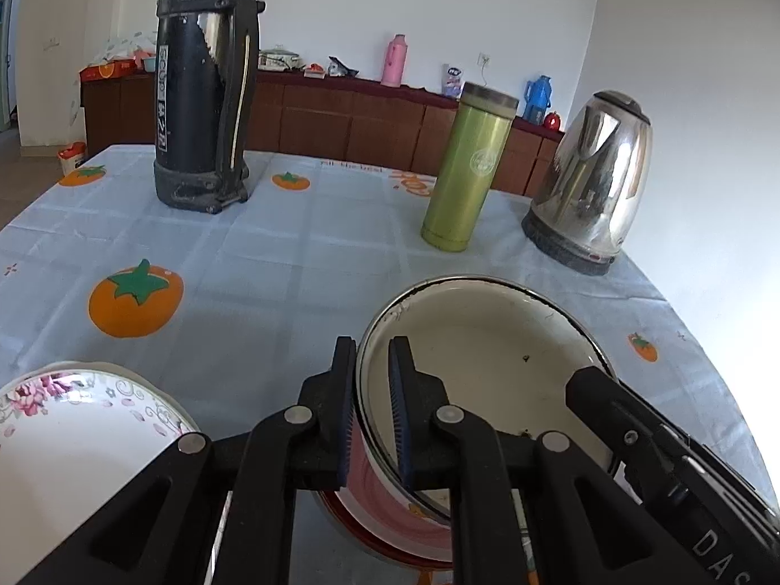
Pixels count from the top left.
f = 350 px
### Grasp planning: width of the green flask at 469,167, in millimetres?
Best guess: 57 mm.

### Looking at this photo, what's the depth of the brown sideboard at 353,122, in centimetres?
Roughly 195 cm from the viewpoint.

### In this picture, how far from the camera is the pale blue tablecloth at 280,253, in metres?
The pale blue tablecloth at 280,253 sits about 0.33 m away.

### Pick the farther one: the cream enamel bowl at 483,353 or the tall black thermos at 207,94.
The more distant is the tall black thermos.

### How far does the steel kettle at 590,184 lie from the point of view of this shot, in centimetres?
Estimated at 39 cm.

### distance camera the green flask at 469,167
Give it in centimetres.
It's 34 cm away.

